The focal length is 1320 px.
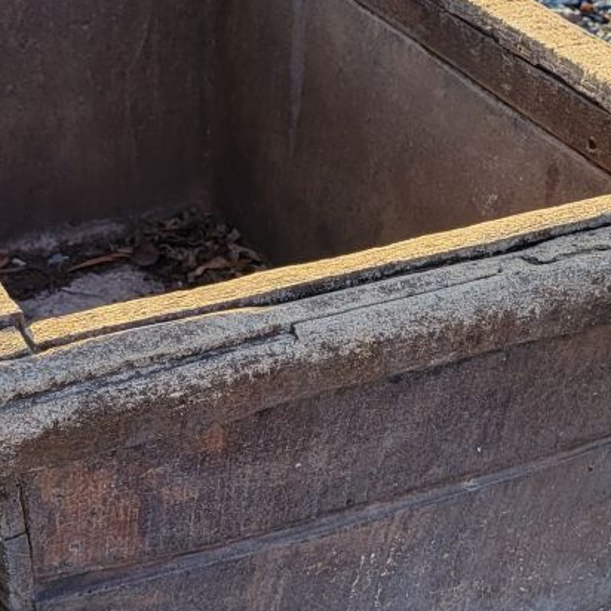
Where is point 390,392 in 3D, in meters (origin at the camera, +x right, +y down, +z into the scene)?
(0.12, 0.12, 1.89)

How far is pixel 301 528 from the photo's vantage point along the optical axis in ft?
6.61

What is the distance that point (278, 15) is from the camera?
3.22 m

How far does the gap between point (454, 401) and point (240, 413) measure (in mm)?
393

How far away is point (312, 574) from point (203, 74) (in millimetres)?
1820

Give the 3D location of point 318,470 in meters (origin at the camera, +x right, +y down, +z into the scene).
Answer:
(0.02, 0.24, 1.94)

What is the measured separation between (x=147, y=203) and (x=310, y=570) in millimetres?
1794

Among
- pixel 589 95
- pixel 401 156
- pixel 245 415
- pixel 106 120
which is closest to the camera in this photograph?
pixel 245 415

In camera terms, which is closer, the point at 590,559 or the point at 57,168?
the point at 590,559

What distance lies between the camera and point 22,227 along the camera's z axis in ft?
11.7

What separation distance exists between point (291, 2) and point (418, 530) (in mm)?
1493

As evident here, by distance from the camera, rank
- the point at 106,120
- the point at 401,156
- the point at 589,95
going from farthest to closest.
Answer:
the point at 106,120
the point at 401,156
the point at 589,95

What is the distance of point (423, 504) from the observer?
2.11 metres

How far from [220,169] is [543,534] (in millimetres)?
1701

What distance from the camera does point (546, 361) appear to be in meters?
2.00

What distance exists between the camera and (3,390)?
152 cm

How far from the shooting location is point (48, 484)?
1.71 meters

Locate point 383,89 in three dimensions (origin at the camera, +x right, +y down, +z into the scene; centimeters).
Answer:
(17, -48, 291)

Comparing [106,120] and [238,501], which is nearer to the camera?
[238,501]

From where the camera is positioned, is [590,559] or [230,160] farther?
[230,160]

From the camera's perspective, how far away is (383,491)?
203 centimetres

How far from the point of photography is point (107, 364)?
5.17 ft

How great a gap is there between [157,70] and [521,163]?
131cm
